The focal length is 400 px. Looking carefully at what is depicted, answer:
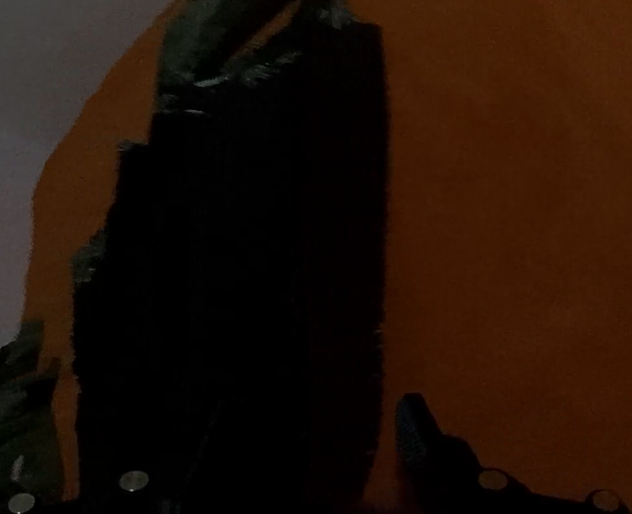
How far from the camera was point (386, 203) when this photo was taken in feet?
0.83

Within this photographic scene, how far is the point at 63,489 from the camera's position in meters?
0.46

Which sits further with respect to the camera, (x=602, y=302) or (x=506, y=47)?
(x=506, y=47)

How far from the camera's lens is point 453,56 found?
255 millimetres

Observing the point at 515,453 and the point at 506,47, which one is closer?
the point at 515,453

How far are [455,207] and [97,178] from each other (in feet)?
2.39

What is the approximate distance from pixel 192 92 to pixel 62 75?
963 mm

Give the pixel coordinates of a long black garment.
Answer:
[247,282]

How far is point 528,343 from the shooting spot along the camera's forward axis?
16.9 cm

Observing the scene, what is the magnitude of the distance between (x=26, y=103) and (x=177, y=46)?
1.00 metres

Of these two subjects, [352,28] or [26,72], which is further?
[26,72]

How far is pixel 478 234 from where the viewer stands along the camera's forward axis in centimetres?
20.5

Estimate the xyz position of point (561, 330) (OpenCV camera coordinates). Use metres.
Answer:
(0.117, 0.033, 0.160)

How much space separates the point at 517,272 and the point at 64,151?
1.29 metres

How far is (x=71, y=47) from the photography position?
95.8 centimetres

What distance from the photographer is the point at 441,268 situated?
0.699 feet

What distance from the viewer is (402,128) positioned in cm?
26.4

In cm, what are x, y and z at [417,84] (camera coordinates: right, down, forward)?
(7.5, -12.9, 26.8)
